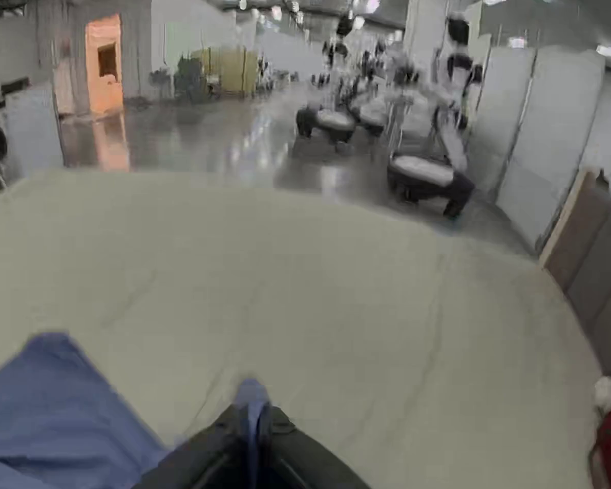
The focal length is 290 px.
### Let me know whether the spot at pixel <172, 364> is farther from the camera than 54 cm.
No.

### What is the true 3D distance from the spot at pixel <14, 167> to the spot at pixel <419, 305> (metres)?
About 2.884 m.

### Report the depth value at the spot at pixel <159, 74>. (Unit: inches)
About 210.7 in.

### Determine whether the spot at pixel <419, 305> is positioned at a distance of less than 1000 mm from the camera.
Yes.

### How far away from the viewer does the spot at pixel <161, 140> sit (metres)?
About 3.107 m.

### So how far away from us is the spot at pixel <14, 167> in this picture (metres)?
About 1.531 m.

